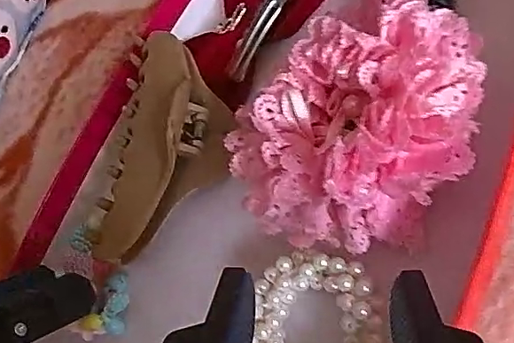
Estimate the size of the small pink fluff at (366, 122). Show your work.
Physical span ≈ 9.1 cm
Edge pixels: (287, 237), (445, 9)
Span in the image = √((445 − 287)² + (237 − 9)²) = 277 px
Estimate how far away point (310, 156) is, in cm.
17.5
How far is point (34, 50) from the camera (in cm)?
42.5
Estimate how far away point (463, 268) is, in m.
0.168
